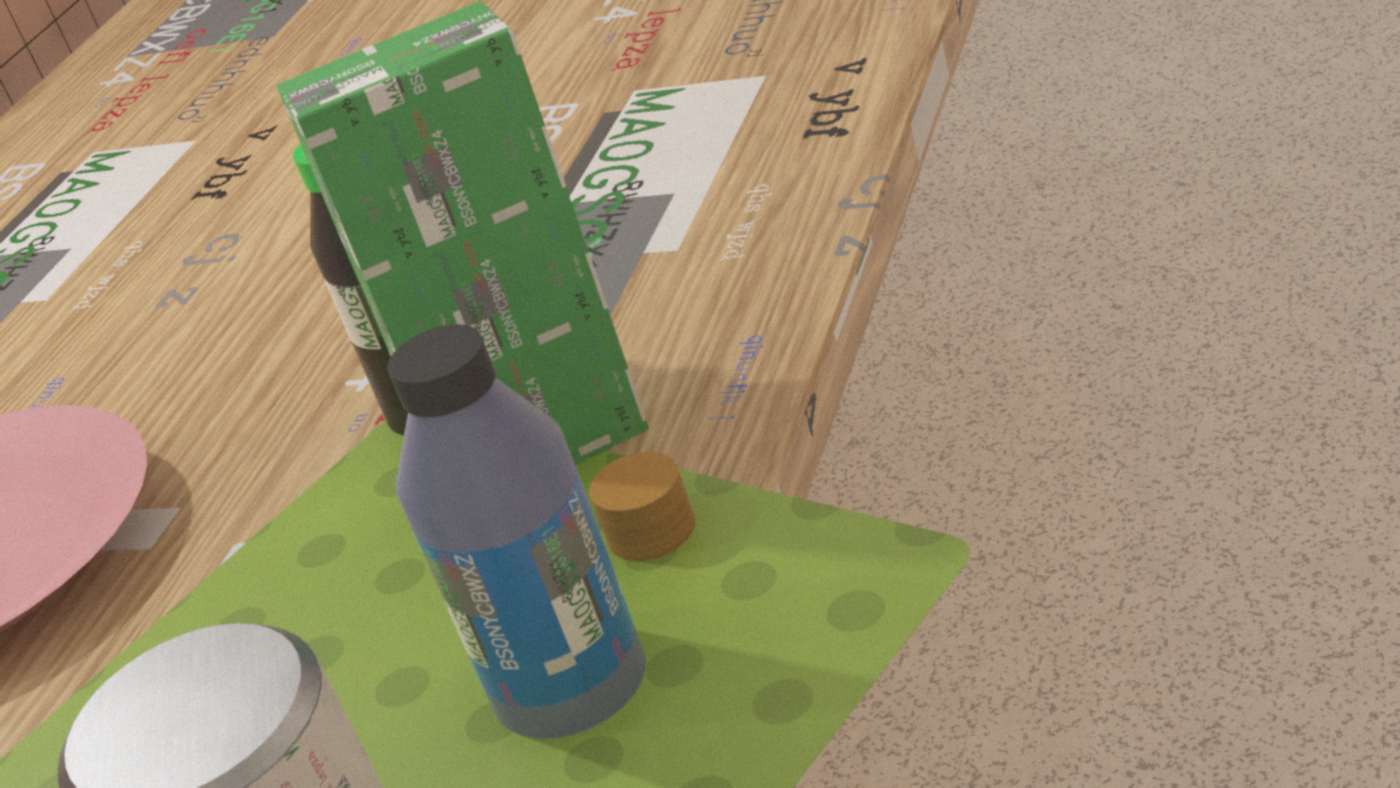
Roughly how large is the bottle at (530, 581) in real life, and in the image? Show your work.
Real span ≈ 14.4 cm
Opposite edges: (422, 332), (593, 726)
Apparent span = √((593 − 422)² + (726 − 332)²) = 430 px
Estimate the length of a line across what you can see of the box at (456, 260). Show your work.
Real span ≈ 8.2 cm
Opposite edges: (366, 298), (574, 212)
Apparent span = √((574 − 366)² + (298 − 212)²) = 225 px
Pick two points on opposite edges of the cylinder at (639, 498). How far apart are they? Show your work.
Real span ≈ 3.9 cm
Opposite edges: (625, 457), (660, 555)
Apparent span = √((660 − 625)² + (555 − 457)²) = 104 px
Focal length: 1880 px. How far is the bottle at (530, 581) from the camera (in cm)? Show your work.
Depth = focal length × real span ÷ apparent span = 1880 × 14.4 ÷ 430 = 63.0 cm
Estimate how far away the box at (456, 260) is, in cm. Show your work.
Depth = focal length × real span ÷ apparent span = 1880 × 8.2 ÷ 225 = 68.5 cm
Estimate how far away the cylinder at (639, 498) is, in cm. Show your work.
Depth = focal length × real span ÷ apparent span = 1880 × 3.9 ÷ 104 = 70.5 cm
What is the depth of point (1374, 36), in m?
2.128
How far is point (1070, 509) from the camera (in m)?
1.603
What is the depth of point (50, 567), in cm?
77.5
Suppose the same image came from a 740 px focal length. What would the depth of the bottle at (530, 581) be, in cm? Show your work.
Depth = focal length × real span ÷ apparent span = 740 × 14.4 ÷ 430 = 24.8 cm
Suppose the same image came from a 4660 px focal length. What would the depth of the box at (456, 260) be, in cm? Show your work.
Depth = focal length × real span ÷ apparent span = 4660 × 8.2 ÷ 225 = 169.8 cm
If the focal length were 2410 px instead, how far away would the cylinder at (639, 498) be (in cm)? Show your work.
Depth = focal length × real span ÷ apparent span = 2410 × 3.9 ÷ 104 = 90.4 cm
